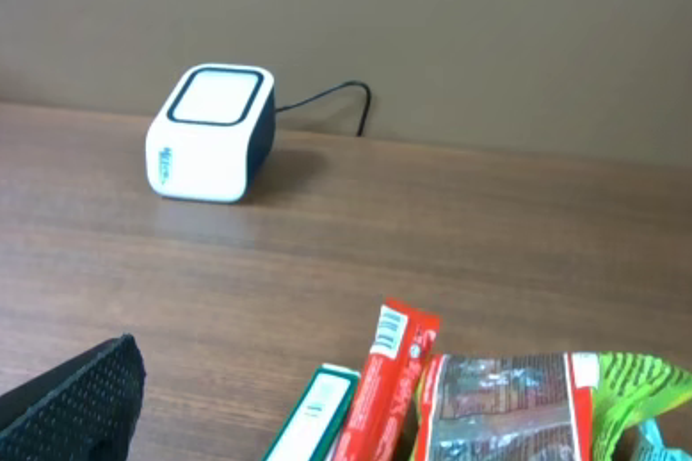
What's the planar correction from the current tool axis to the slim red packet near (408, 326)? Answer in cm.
left by 1 centimeter; down by 12 centimeters
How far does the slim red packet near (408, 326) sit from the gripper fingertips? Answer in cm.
20 centimeters
